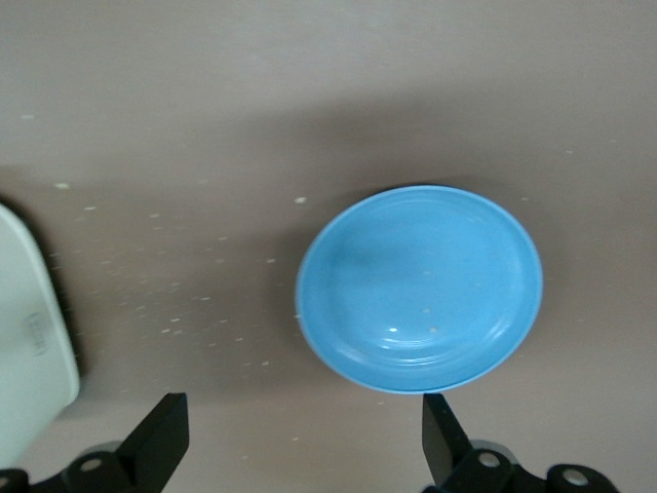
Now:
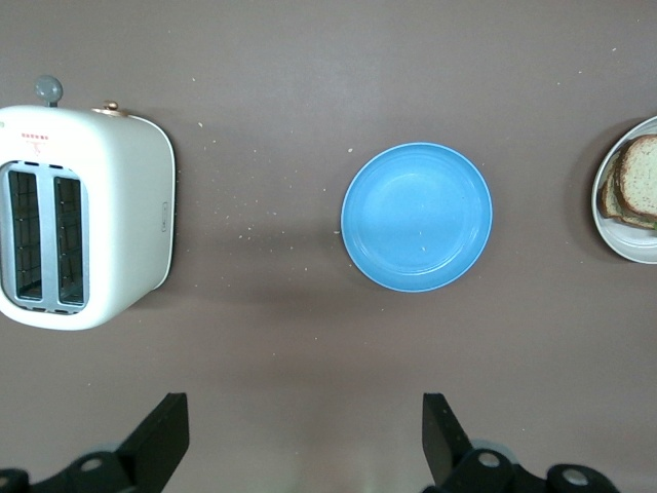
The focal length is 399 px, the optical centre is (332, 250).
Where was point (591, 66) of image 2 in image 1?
out of view
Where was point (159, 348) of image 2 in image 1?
hidden
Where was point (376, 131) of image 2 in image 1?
[339, 166]
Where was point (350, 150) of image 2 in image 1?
[301, 200]
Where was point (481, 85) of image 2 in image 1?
[521, 65]
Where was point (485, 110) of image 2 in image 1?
[527, 109]
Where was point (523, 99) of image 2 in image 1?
[599, 80]
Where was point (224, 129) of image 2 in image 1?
[100, 189]
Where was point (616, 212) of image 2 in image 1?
out of view
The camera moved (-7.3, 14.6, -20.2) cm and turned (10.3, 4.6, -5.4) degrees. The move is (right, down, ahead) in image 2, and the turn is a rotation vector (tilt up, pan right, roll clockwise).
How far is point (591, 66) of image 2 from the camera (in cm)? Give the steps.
Same point in image 1: out of view, so can't triangulate
Depth by eye ~ 50.3 cm
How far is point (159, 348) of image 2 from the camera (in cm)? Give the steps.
Same point in image 1: hidden, so can't triangulate
Depth by eye ~ 59.4 cm
